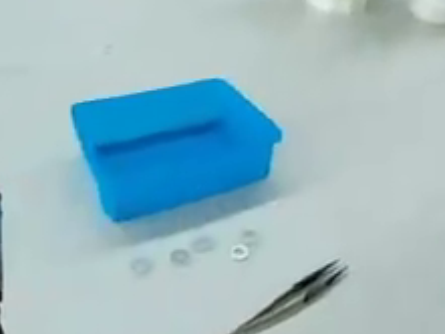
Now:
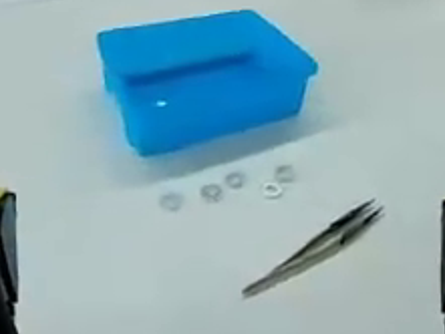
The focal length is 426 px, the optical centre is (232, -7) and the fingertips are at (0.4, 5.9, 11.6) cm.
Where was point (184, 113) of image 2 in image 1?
[155, 180]
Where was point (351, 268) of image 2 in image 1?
[315, 325]
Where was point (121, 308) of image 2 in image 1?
out of view
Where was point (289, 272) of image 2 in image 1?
[256, 329]
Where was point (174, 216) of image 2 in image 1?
[144, 280]
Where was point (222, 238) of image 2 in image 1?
[190, 301]
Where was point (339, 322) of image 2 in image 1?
out of view
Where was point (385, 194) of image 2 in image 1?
[348, 254]
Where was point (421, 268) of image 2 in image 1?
[384, 321]
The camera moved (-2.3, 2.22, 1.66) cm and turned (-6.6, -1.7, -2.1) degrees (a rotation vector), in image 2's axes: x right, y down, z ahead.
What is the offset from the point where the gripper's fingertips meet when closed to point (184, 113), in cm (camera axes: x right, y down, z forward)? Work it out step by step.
Same point in image 1: (155, 180)
Lens distortion: too large to triangulate
Depth by eye ≈ 31.1 cm
Right of the camera ≈ -3.7 cm
Down from the camera ≈ 9.1 cm
Offset = (right, down, depth) - fingertips = (-3.7, 9.1, 31.1) - (0.4, 5.9, 11.6) = (-4.1, 3.2, 19.5) cm
Between the fingers? no
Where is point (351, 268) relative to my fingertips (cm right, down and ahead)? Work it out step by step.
Same point in image 1: (315, 325)
Lens distortion: too large to triangulate
Depth by eye ≈ 23.0 cm
Right of the camera ≈ 7.8 cm
Down from the camera ≈ 18.1 cm
Offset = (right, down, depth) - fingertips = (7.8, 18.1, 23.0) - (0.4, 5.9, 11.6) = (7.4, 12.2, 11.4) cm
Between the fingers? no
